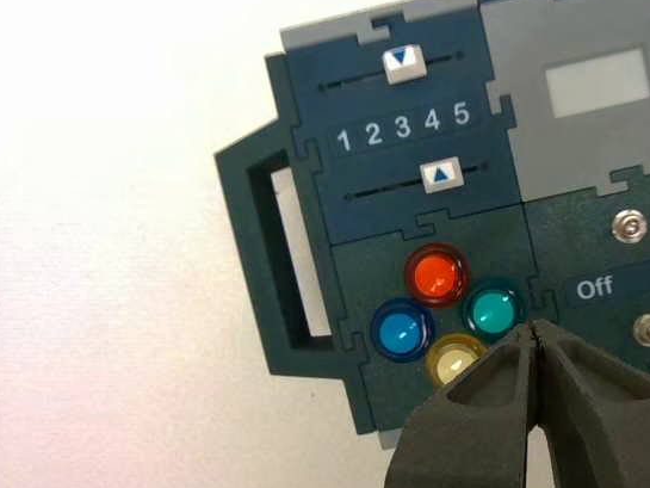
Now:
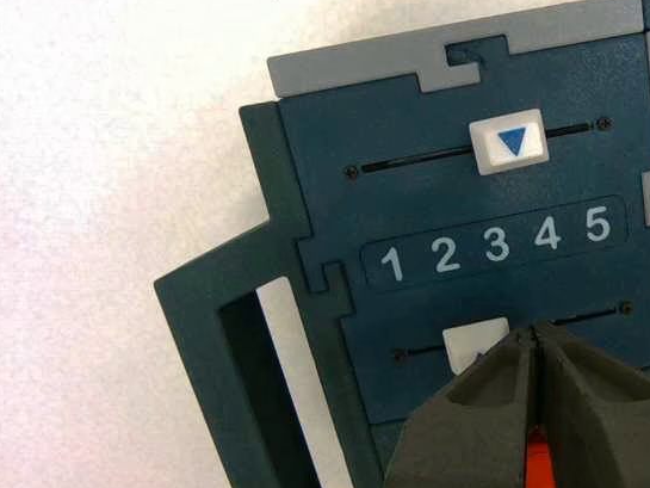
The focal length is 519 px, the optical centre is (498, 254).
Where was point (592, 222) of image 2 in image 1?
[458, 112]
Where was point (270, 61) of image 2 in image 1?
[280, 31]
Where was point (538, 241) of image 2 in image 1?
[427, 124]
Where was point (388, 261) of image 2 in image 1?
[341, 138]
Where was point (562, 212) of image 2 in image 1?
[440, 106]
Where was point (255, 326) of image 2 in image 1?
[270, 196]
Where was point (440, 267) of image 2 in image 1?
[371, 141]
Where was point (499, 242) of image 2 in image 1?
[404, 125]
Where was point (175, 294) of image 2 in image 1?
[225, 162]
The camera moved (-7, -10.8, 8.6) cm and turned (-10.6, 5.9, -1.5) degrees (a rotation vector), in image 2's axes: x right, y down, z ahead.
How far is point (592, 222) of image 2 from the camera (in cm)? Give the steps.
In image 1: (458, 112)
Lens distortion: small
With the camera's turn undone = (458, 112) rotated by (10.6, -5.9, 1.5) degrees = (404, -3)
Shift in y = -3 - 222 = -225 px
Pixels from centre = -3 - 254 = -257 px
Depth = (focal length * move down - pixels from centre * move ahead) / shift = (519 * (-10.8) - (-257) * 8.6) / (-225) = (-5605.2 - (-2210.2)) / (-225) = -3395 / (-225) = 15.1 cm
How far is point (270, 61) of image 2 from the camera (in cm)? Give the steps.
In image 1: (280, 31)
Lens distortion: small
With the camera's turn undone = (280, 31) rotated by (10.6, -5.9, 1.5) degrees = (193, -119)
Shift in y = -119 - 61 = -180 px
Pixels from centre = -119 - 254 = -373 px
Depth = (focal length * move down - pixels from centre * move ahead) / shift = (519 * (-10.8) - (-373) * 8.6) / (-180) = (-5605.2 - (-3207.8)) / (-180) = -2397.4 / (-180) = 13.3 cm
